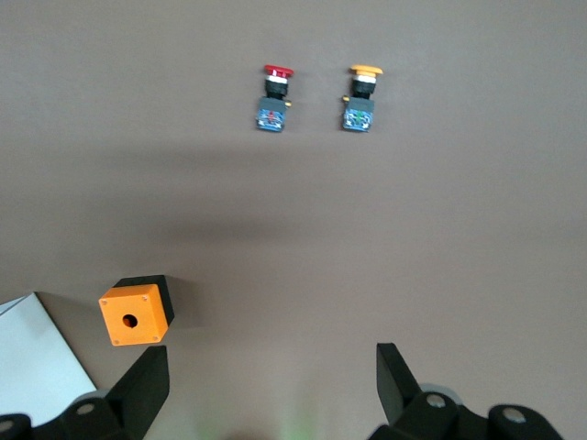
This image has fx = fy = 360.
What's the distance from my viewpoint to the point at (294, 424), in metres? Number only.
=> 0.630
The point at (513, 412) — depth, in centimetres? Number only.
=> 9.5
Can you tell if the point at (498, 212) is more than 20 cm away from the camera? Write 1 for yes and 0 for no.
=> 1
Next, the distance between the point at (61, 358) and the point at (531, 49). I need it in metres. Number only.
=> 0.804
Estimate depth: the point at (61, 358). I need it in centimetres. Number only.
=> 55.6
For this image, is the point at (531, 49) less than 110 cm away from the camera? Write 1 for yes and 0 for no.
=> 1
